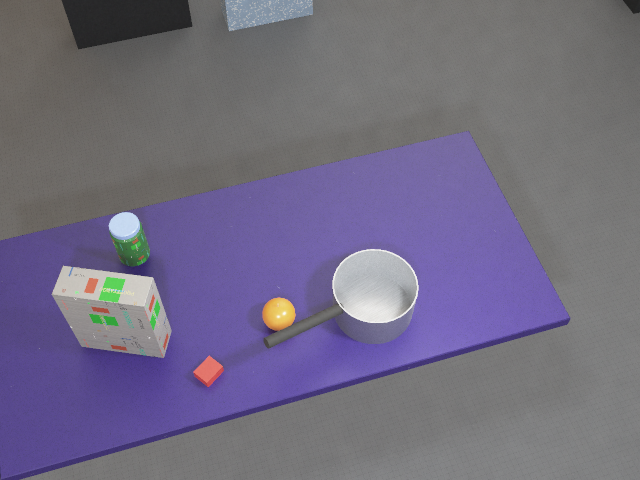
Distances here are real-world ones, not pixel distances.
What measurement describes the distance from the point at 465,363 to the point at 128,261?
1.279 m

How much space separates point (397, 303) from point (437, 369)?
954mm

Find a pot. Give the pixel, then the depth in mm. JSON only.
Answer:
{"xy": [366, 297], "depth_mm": 1628}

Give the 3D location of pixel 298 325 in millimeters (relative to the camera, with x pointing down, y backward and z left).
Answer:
(161, -1469, 41)

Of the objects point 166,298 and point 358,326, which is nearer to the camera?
point 358,326

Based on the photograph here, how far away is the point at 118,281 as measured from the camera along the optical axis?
1409mm

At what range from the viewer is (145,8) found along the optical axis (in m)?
3.265

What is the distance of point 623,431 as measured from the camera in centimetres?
238.7

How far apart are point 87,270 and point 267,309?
1.167ft

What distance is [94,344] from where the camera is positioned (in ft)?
5.086

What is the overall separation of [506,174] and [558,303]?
1.396m

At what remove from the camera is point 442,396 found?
2.452 metres

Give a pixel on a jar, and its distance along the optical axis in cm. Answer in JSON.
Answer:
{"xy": [129, 239], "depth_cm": 159.4}

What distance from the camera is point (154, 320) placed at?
4.777ft

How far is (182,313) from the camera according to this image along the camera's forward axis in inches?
63.46

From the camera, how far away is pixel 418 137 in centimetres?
305.5

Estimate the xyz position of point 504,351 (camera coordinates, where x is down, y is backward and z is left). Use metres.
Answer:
(0.363, -2.539, -0.601)

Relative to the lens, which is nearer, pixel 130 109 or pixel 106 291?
pixel 106 291

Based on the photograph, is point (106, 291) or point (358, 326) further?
point (358, 326)
